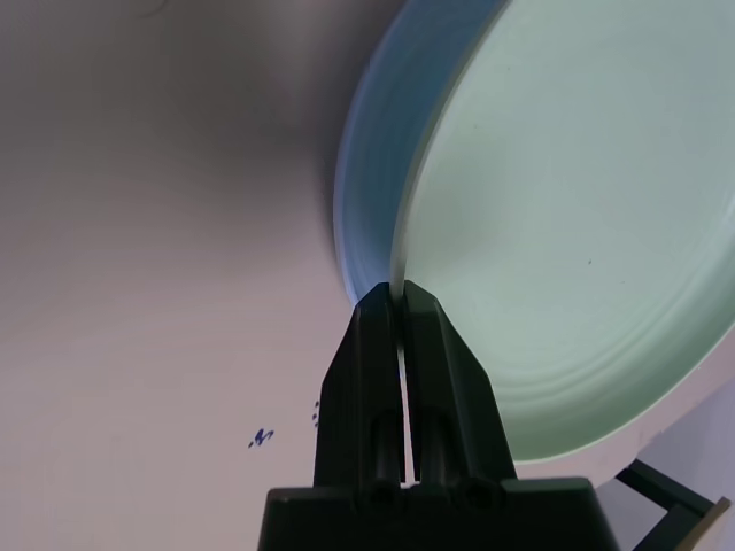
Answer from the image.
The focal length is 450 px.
- Of the spot at x=144, y=48 and the spot at x=124, y=361, which one is farther from the camera?
- The spot at x=124, y=361 is the farther one.
- What depth does the camera see the spot at x=114, y=216 at?
- That's 13.2 cm.
- What's the spatial distance between the spot at x=101, y=206 and the spot at x=114, y=216?
- It comes to 0.4 cm.
- depth check: the spot at x=101, y=206 beyond the spot at x=173, y=481?
- No
- What is the depth value of the spot at x=85, y=105?
- The depth is 12.1 cm.
- I want to know how far the spot at x=144, y=48 is from the spot at x=85, y=105.
- It comes to 2.3 cm.
- Can you measure the spot at x=124, y=361 to the spot at x=173, y=481?
- The distance is about 5.5 cm.
- i need the depth for the spot at x=299, y=232
- Roughly 16.8 cm.
